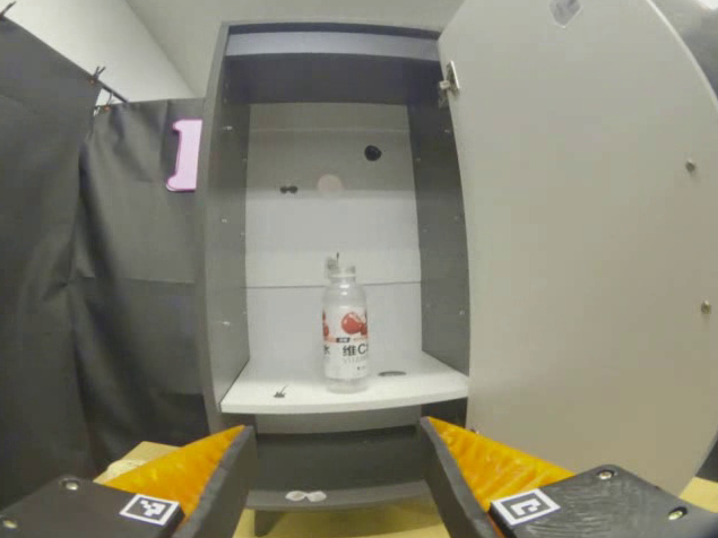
<question>what is distance of the spot at pixel (105, 167) to the camera
(a) 49cm
(b) 160cm
(c) 73cm
(d) 108cm</question>
<answer>(d) 108cm</answer>
<question>Measured from the camera, is the spot at pixel (564, 215) farther than the spot at pixel (354, 175)?
(a) No
(b) Yes</question>
<answer>(a) No</answer>
<question>What's the distance from my viewpoint to the door at (600, 222)?
(a) 25cm
(b) 18cm
(c) 9cm
(d) 13cm</question>
<answer>(a) 25cm</answer>
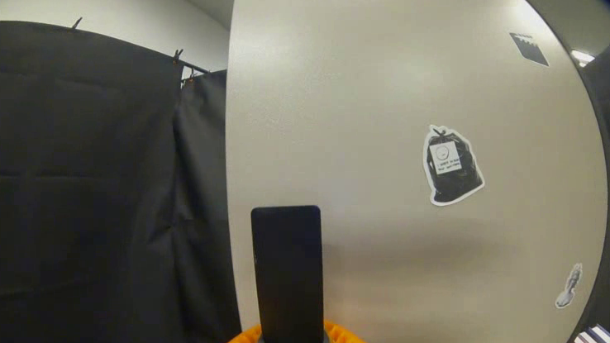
<question>what is distance of the spot at pixel (502, 321) to the camera
(a) 6cm
(b) 12cm
(c) 3cm</question>
<answer>(b) 12cm</answer>
<question>What's the distance from my viewpoint to the pale cabinet door at (408, 149)?
(a) 23cm
(b) 16cm
(c) 11cm</question>
<answer>(b) 16cm</answer>
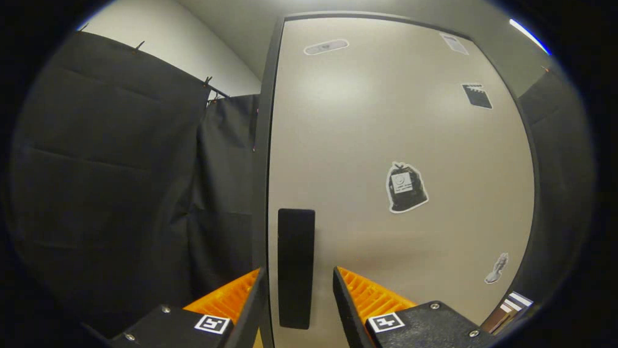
<question>what is distance of the spot at pixel (458, 128) to the camera
(a) 17cm
(b) 27cm</question>
<answer>(a) 17cm</answer>
<question>What's the distance from my viewpoint to the door handle at (296, 266)?
(a) 32cm
(b) 15cm</question>
<answer>(b) 15cm</answer>
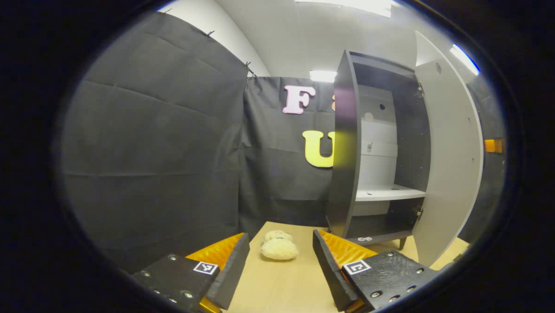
<question>what is distance of the cream plush toy at (279, 246) to the camera
(a) 26cm
(b) 14cm</question>
<answer>(b) 14cm</answer>
<question>What's the distance from my viewpoint to the cabinet at (381, 162)?
(a) 5cm
(b) 36cm
(c) 10cm
(d) 19cm</question>
<answer>(d) 19cm</answer>
